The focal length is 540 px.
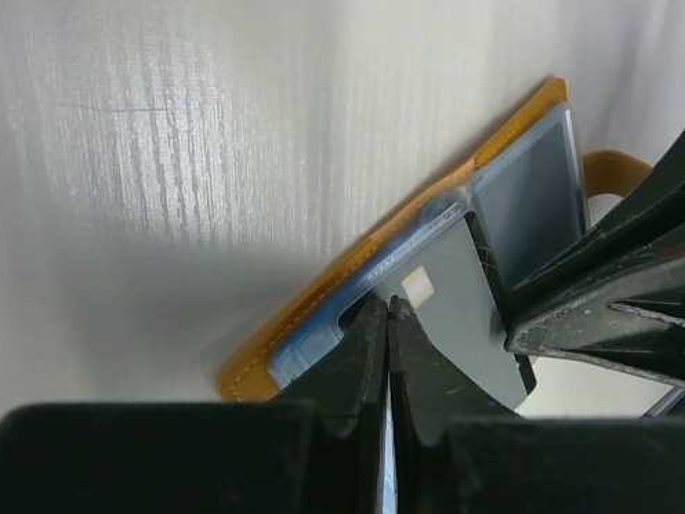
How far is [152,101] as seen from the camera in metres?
0.109

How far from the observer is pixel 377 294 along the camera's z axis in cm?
15.2

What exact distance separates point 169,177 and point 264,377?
55 millimetres

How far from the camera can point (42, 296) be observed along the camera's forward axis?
10.6cm

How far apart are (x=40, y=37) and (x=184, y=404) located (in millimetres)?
86

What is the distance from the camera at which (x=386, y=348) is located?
0.108 metres

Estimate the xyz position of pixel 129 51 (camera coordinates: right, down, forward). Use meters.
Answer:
(-0.040, -0.039, 0.104)

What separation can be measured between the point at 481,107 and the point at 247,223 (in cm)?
8.9

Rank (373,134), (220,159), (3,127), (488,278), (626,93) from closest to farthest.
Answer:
1. (3,127)
2. (220,159)
3. (373,134)
4. (488,278)
5. (626,93)

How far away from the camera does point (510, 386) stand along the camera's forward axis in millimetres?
205

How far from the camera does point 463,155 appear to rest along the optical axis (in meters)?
0.171

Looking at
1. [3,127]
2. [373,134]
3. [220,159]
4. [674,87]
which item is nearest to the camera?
[3,127]

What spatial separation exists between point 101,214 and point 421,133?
0.090 m

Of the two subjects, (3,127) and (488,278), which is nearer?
(3,127)

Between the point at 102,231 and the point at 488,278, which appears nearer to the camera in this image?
the point at 102,231

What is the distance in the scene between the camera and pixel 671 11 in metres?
0.240

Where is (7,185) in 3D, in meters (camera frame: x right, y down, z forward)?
(-0.058, -0.012, 0.098)

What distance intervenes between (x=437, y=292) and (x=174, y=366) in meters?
0.078

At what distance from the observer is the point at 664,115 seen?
0.861 ft

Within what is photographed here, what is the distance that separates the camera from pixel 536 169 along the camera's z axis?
0.184 m

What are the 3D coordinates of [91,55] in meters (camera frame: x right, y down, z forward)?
(-0.045, -0.037, 0.100)

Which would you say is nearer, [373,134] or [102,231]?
[102,231]

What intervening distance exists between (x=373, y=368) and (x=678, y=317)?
0.426 ft
